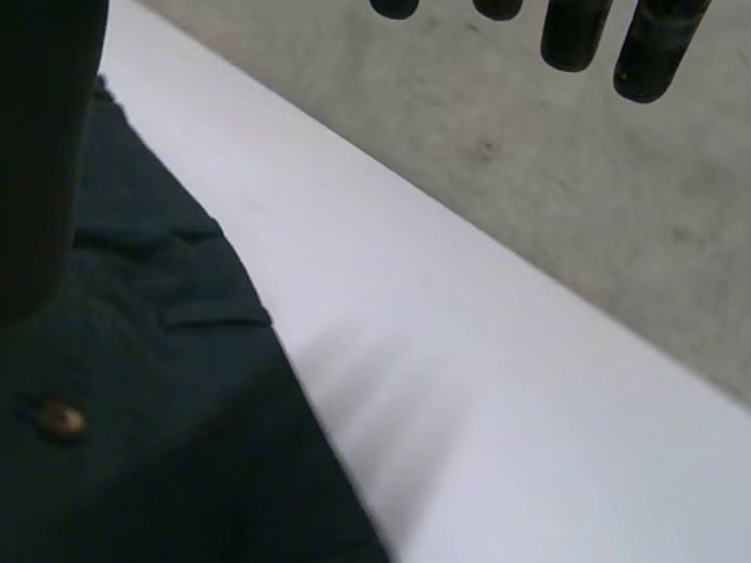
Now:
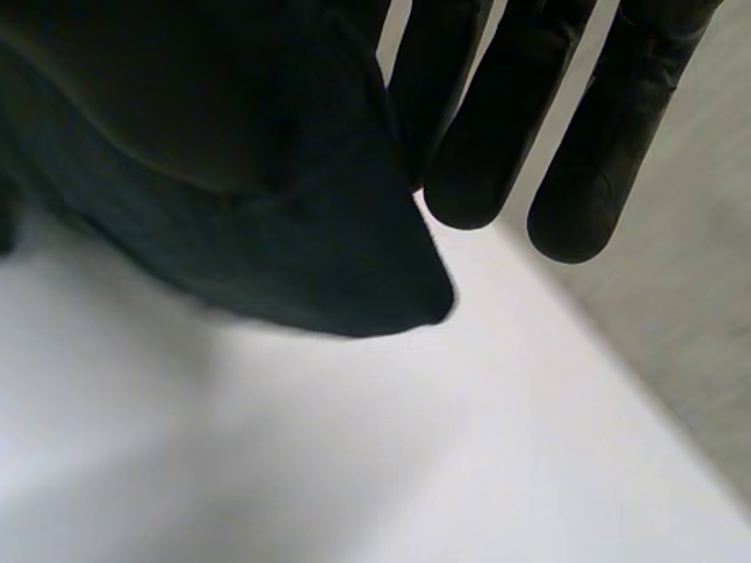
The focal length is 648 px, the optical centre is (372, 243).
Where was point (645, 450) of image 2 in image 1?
[632, 369]
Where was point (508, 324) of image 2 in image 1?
[482, 292]
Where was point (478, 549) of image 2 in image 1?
[541, 508]
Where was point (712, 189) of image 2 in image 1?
[622, 115]
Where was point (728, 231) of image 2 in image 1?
[646, 150]
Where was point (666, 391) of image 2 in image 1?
[629, 310]
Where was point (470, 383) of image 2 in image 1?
[474, 357]
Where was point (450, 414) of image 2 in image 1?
[470, 392]
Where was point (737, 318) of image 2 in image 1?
[673, 226]
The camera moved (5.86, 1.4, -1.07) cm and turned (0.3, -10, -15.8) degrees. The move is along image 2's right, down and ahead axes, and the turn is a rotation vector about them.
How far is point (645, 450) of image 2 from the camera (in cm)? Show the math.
Same point in image 1: (632, 369)
Lens distortion: small
Without the rotation = (632, 369) rotated by (-0.3, 10, 15.8) degrees = (723, 472)
Shift in x = 723 - 645 = 78 px
Pixels from centre = 723 - 372 = 351 px
Depth = (focal length * move right - pixels from centre * move ahead) / shift = (648 * 5.86 - 351 * (-1.07)) / 78 = (3797.28 - (-375.57)) / 78 = 4172.85 / 78 = 53.5 cm
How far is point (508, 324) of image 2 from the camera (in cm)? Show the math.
Same point in image 1: (482, 292)
Lens distortion: small
Without the rotation = (482, 292) rotated by (-0.3, 10, 15.8) degrees = (583, 343)
Shift in x = 583 - 508 = 75 px
Pixels from centre = 583 - 372 = 211 px
Depth = (focal length * move right - pixels from centre * move ahead) / shift = (648 * 5.86 - 211 * (-1.07)) / 75 = (3797.28 - (-225.77)) / 75 = 4023.05 / 75 = 53.6 cm
